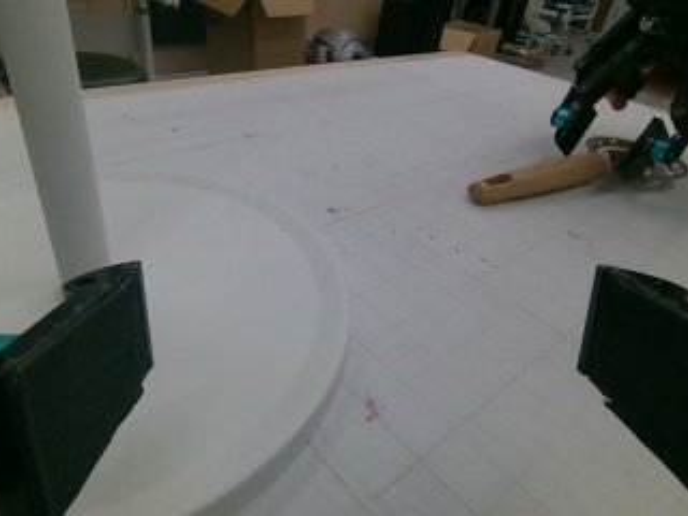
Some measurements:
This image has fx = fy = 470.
[request] Tell me the distance from the viewpoint to the surface at (123, 104). Answer in cm.
[reply] 38.6 cm
[request] Of the surface at (297, 74) and the surface at (287, 121), which is a longer way from the camera?
[reply] the surface at (297, 74)
[request] When you look at this photo, can you tell me which of the two, the surface at (125, 299) or the surface at (265, 82), is positioned farther away from the camera that took it?
[reply] the surface at (265, 82)
[request] How far away from the viewer does the surface at (364, 332) sit? Answer in cm.
[reply] 20.2 cm
[request] At what distance from the camera does the surface at (9, 22) appear? Answer in cm.
[reply] 12.1 cm
